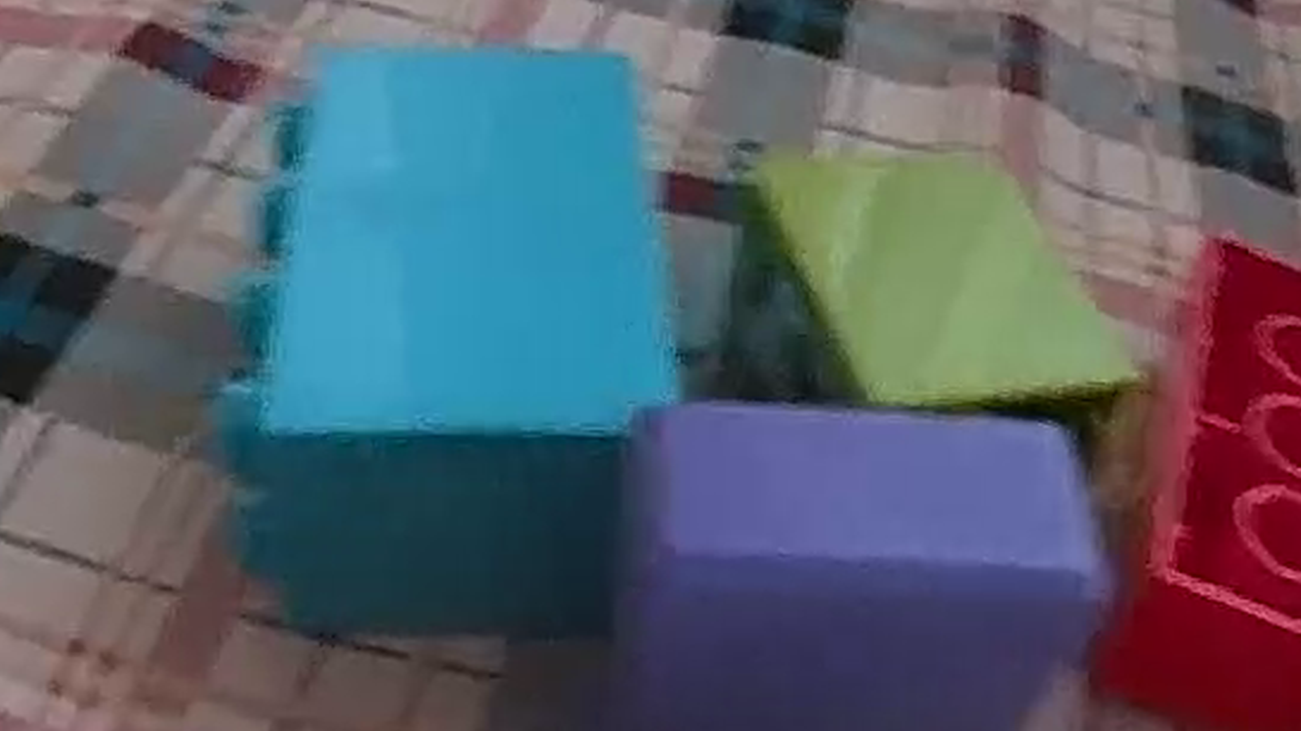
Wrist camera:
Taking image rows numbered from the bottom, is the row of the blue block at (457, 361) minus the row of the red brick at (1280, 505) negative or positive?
positive
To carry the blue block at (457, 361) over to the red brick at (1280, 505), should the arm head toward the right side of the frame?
yes
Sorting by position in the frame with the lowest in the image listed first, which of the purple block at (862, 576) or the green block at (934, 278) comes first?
the purple block
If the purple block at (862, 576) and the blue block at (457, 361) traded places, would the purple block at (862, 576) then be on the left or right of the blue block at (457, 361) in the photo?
left
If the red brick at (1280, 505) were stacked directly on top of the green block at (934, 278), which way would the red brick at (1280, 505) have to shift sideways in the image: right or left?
left
